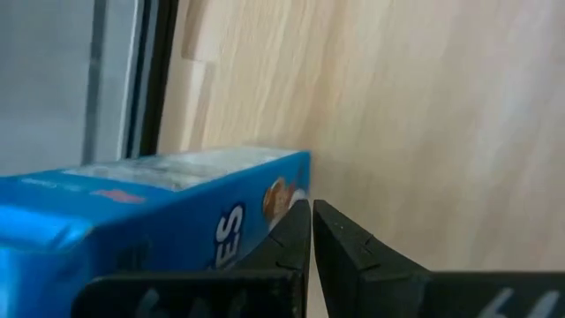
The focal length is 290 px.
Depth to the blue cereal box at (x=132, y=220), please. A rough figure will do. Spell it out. five centimetres
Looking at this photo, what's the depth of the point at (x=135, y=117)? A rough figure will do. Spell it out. twenty-two centimetres
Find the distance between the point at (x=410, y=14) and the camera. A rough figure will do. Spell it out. thirteen centimetres
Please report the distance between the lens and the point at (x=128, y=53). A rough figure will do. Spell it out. twenty-two centimetres
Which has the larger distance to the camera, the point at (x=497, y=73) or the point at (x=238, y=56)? the point at (x=238, y=56)
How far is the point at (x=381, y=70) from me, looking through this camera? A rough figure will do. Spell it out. fourteen centimetres
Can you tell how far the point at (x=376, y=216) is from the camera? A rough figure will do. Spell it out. fifteen centimetres
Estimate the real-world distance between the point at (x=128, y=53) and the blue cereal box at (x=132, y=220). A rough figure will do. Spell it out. twenty-one centimetres
